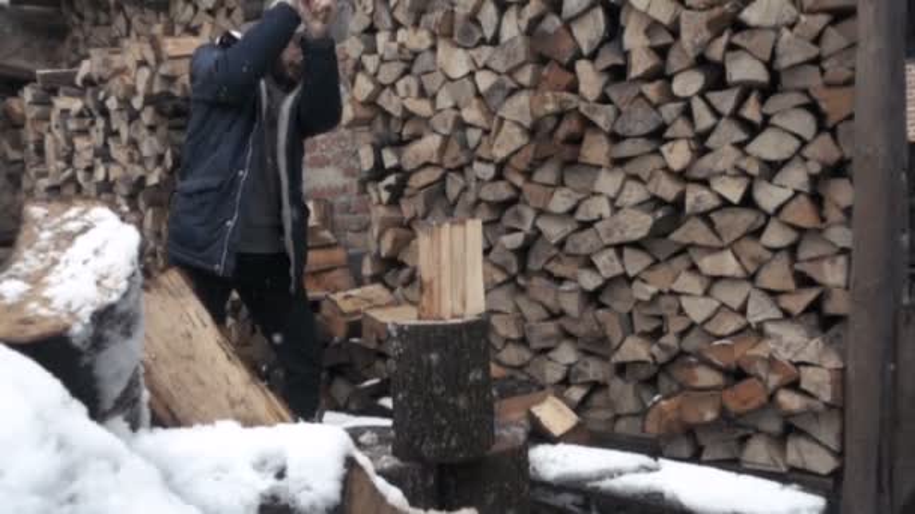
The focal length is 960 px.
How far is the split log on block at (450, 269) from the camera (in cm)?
238.9
